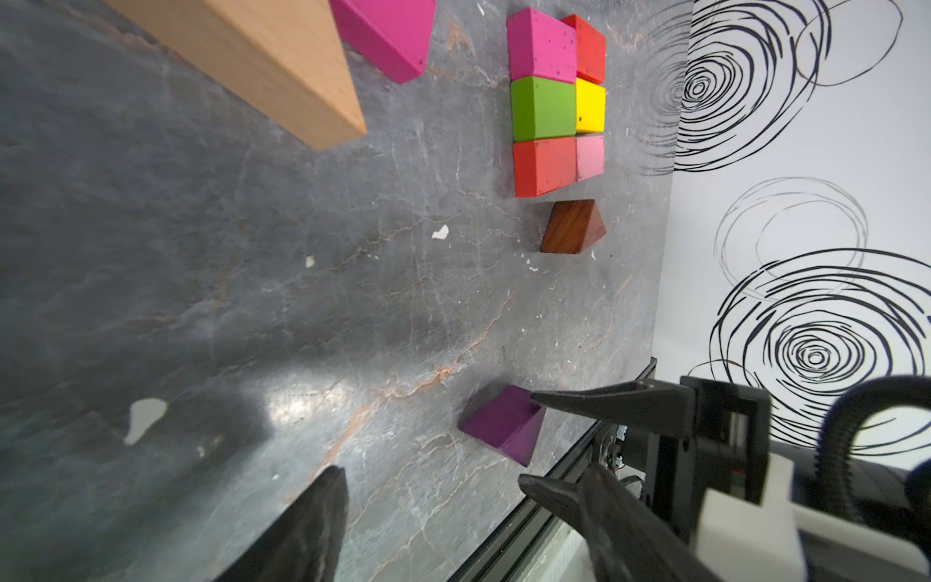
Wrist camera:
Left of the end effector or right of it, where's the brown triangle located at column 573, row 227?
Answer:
Right
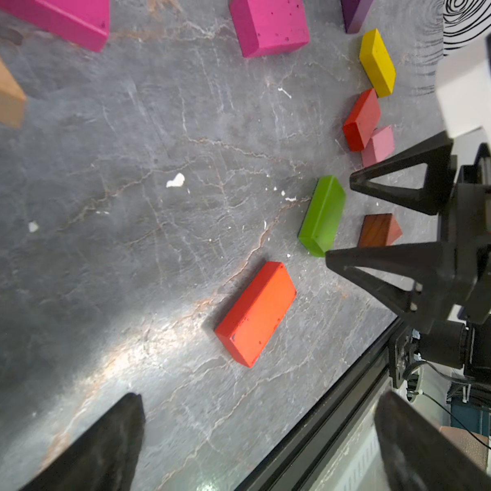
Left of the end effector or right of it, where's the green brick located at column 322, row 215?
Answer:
Right
